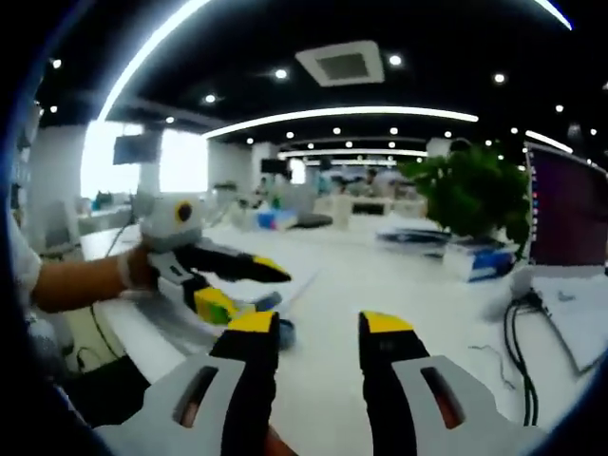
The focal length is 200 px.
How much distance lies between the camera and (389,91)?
113.53 inches

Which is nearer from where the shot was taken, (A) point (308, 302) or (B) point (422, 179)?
(A) point (308, 302)

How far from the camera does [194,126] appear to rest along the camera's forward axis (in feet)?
13.656

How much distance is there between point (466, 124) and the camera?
11.348 ft

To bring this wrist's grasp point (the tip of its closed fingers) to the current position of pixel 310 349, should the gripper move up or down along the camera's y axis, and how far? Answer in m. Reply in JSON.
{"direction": "down", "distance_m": 0.066}

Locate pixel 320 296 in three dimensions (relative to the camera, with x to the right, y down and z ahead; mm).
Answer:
(7, 105, 267)

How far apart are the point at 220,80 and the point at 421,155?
5146mm

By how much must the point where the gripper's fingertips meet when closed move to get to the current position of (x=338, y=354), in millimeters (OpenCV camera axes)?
(10, 67, 27)

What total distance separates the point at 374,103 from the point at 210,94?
321.9cm

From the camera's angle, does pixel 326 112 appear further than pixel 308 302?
Yes

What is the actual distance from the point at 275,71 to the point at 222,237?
3.083 m

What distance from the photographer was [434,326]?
0.178m

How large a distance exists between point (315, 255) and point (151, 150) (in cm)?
486.4

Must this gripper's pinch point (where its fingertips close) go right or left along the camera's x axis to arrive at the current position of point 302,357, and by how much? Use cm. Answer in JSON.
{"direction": "left", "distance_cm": 2.3}

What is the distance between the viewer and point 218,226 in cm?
76.3

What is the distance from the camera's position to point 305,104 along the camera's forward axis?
3.687m

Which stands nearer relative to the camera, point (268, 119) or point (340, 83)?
point (340, 83)

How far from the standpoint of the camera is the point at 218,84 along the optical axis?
2.623m

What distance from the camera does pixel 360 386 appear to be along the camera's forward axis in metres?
0.116

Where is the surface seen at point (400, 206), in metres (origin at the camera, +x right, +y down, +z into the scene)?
(1.376, -0.235, 3.067)

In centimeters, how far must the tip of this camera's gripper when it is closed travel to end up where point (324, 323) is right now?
9.8

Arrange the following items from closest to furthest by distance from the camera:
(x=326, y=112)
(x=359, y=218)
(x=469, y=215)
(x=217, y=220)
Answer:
(x=469, y=215)
(x=217, y=220)
(x=359, y=218)
(x=326, y=112)

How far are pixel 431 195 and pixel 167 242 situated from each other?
44.4 cm

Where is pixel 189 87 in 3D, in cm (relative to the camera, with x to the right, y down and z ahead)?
(-226.0, -239.3, 249.8)

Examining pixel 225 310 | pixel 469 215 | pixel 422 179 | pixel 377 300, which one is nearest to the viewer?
pixel 225 310

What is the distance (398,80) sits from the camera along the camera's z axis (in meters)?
2.481

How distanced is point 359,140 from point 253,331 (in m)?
5.688
